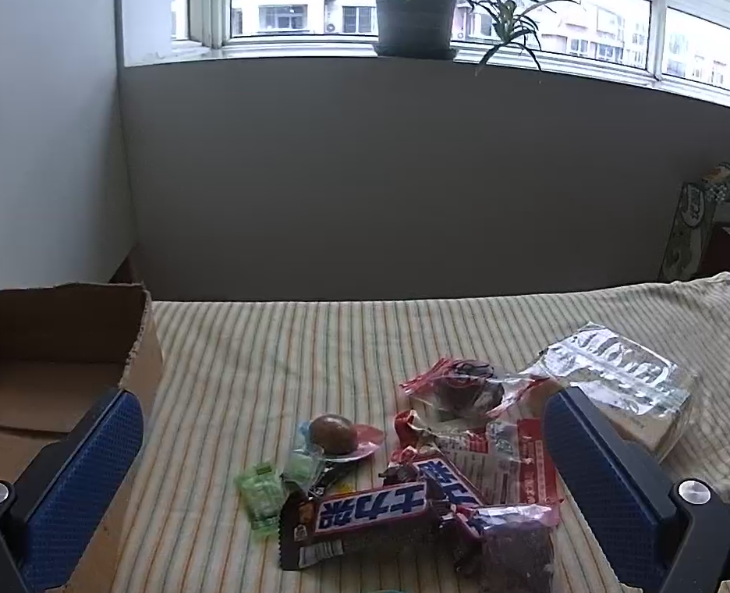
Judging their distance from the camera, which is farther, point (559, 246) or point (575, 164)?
point (559, 246)

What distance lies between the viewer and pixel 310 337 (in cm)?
36.7

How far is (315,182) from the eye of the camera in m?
0.776

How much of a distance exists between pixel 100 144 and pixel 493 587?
72.0 cm

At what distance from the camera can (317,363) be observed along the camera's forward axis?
0.342 meters

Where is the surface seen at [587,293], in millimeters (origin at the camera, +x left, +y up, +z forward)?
(-220, -1, 439)

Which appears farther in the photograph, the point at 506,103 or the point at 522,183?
the point at 522,183

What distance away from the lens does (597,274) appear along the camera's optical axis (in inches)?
36.54

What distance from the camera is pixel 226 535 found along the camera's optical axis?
21.6cm

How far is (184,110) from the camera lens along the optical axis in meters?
0.692

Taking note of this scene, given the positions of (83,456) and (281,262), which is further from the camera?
(281,262)

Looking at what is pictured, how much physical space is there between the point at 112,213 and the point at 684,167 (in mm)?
1099

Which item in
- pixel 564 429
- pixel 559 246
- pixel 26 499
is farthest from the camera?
pixel 559 246

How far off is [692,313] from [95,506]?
500 mm

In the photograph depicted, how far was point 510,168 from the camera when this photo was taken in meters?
0.798

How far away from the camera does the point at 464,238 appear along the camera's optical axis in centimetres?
85.5

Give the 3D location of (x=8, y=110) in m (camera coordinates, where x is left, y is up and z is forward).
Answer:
(0.376, 0.187, 0.374)

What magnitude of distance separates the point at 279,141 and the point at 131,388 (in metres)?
0.585

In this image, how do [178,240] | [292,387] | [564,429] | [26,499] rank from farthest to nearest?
[178,240], [292,387], [564,429], [26,499]

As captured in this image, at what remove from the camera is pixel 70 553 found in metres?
0.067

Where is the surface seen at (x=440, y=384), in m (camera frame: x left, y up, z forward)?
(-0.047, -0.056, 0.298)

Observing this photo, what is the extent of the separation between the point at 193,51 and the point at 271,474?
122.2 centimetres

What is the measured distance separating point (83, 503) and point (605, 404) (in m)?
0.276
